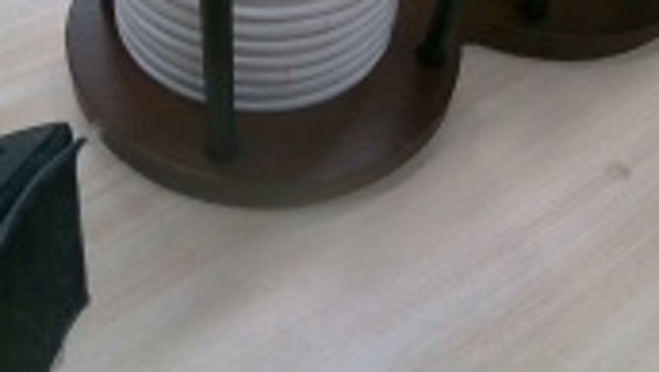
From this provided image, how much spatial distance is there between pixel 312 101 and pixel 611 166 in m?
0.08

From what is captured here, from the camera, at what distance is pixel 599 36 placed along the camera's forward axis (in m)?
0.24

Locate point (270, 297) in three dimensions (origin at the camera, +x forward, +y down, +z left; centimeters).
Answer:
(19.2, 2.5, 1.4)

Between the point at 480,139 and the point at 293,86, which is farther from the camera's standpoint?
the point at 480,139

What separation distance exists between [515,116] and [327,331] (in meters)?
0.08

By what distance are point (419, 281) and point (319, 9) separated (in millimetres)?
68

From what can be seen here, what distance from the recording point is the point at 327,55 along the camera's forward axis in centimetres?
19.8

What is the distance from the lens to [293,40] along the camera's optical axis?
7.44 inches

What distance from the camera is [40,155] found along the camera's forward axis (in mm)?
91

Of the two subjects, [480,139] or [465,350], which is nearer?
[465,350]

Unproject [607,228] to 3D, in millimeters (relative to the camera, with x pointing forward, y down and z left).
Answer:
(212, 10, -70)

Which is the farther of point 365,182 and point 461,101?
point 461,101

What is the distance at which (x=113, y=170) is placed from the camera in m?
0.21

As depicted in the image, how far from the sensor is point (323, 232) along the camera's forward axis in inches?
8.01

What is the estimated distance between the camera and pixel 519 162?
0.22 meters

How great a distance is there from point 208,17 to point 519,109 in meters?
0.10

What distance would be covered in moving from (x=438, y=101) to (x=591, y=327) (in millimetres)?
67

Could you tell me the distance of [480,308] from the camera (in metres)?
0.20

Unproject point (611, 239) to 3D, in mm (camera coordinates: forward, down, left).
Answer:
(210, 13, -70)

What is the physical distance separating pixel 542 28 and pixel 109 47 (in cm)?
12.1

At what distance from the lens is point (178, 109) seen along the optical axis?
0.676ft
